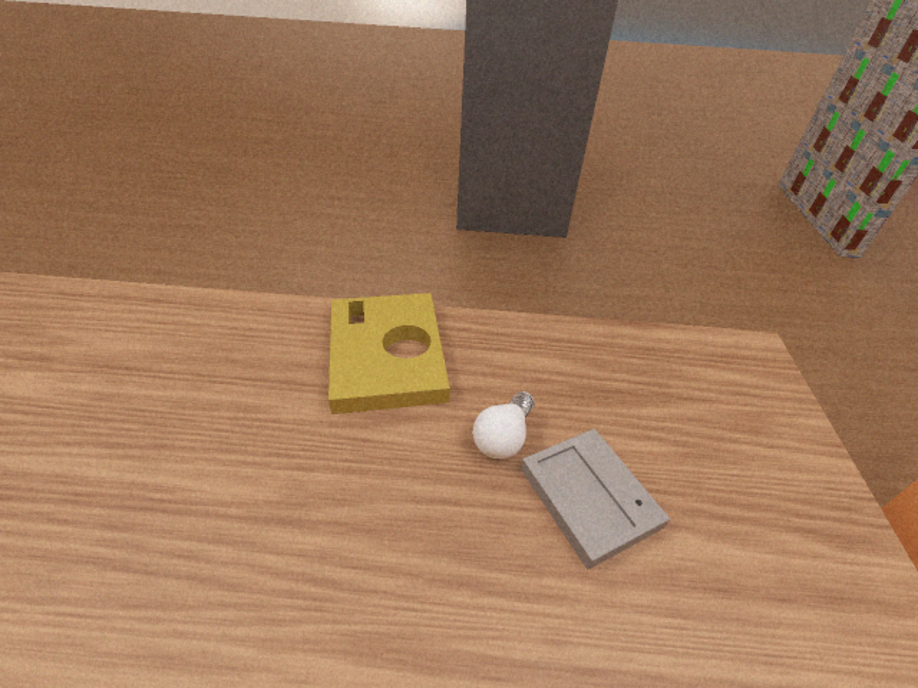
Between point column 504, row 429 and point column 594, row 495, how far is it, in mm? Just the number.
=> 76
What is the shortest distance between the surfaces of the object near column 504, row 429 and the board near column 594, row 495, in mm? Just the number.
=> 6
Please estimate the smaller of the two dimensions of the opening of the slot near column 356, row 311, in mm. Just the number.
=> 14
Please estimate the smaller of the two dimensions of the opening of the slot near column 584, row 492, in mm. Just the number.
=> 32
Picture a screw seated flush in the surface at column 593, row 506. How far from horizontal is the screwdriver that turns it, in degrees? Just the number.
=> 90
